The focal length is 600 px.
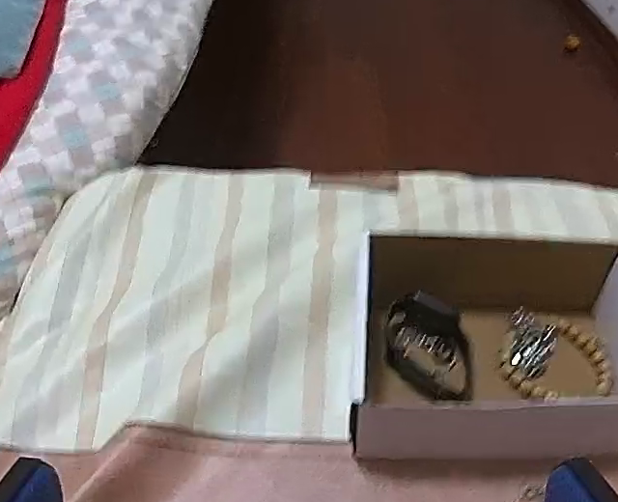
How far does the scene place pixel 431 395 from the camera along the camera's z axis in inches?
13.80

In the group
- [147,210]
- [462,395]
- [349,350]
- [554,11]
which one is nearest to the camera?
[462,395]

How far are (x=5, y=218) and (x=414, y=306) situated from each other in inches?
13.35

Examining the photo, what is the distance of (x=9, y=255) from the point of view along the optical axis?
0.44 metres

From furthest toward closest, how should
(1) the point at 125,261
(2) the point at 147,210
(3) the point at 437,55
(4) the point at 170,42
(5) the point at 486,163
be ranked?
(3) the point at 437,55 → (5) the point at 486,163 → (4) the point at 170,42 → (2) the point at 147,210 → (1) the point at 125,261

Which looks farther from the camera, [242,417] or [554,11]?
[554,11]

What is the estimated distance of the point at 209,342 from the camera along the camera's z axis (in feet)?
1.24

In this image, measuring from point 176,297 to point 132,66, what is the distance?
0.38 meters

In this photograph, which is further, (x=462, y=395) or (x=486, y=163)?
(x=486, y=163)

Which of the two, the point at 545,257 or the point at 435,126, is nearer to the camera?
the point at 545,257

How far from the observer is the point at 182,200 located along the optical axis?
0.49 m

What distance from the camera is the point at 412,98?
141.4 cm

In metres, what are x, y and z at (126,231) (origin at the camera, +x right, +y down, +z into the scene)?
(-0.148, -0.017, 0.469)

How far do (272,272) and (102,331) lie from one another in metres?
0.13

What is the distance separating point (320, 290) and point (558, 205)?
22.6cm

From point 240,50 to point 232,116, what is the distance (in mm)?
344

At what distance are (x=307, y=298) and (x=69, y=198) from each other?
26.3 cm

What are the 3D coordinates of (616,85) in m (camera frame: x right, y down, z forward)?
(0.869, -0.481, 1.476)

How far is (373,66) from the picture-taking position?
1531mm

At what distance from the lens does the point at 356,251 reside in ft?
1.44

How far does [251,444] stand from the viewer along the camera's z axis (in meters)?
0.34

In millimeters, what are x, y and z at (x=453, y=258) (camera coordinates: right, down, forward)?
(92, 4, 369)

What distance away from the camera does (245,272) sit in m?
0.43
